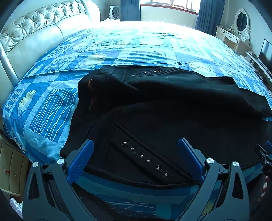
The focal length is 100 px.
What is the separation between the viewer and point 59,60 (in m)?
0.41

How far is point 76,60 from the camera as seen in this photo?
36.7 centimetres

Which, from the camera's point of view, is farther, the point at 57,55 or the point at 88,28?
the point at 88,28

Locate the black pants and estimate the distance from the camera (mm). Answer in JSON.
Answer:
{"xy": [170, 108], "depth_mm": 192}

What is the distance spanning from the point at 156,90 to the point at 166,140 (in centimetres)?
9.7

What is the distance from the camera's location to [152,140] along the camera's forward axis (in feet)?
0.53

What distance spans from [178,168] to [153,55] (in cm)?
36.8

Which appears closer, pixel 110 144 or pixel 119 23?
pixel 110 144

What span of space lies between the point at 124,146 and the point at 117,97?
3.88 inches

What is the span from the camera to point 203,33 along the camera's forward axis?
85.8 centimetres

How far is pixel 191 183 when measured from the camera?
0.12 meters

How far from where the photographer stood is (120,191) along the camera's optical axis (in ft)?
0.40

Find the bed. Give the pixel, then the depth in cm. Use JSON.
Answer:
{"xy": [51, 105], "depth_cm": 22.1}

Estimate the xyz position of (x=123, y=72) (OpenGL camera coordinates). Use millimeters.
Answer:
(-32, 101, -268)

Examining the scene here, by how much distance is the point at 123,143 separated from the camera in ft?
0.52

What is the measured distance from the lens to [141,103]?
7.80 inches

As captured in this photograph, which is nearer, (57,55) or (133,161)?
(133,161)

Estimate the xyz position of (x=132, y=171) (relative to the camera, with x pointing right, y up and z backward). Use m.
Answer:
(-0.005, -0.091, -0.135)

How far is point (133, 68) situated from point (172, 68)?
0.378ft
